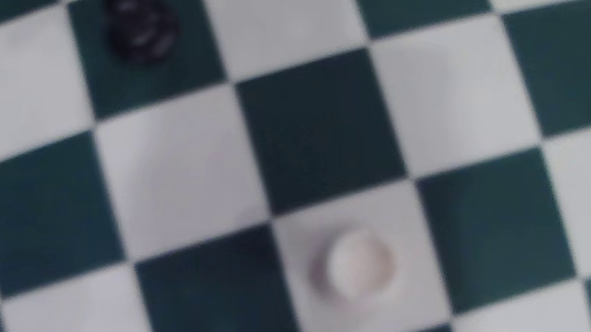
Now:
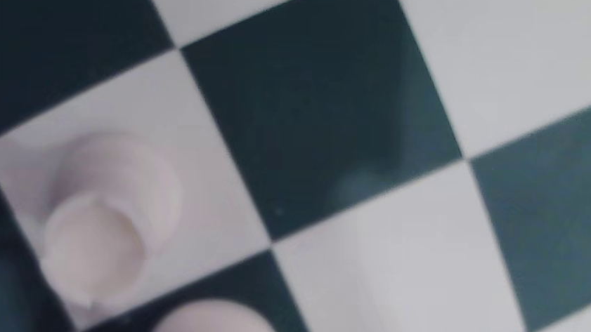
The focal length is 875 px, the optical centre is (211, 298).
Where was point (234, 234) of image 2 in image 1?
[427, 308]
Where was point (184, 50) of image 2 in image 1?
[415, 181]
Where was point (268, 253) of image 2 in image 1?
[448, 324]
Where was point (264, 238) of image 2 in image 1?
[447, 313]
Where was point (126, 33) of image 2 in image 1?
[380, 161]
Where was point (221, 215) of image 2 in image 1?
[422, 294]
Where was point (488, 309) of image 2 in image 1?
out of view
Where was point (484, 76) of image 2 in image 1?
out of view
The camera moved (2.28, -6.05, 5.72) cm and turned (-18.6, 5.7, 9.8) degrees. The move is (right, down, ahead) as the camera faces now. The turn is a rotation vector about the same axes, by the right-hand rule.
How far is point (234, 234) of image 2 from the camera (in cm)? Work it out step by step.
In image 1: (427, 308)
Lens distortion: too large to triangulate
Depth by eye ~ 14.2 cm
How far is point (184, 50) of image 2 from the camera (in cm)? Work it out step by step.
In image 1: (415, 181)
Lens distortion: too large to triangulate
Depth by eye ~ 13.2 cm
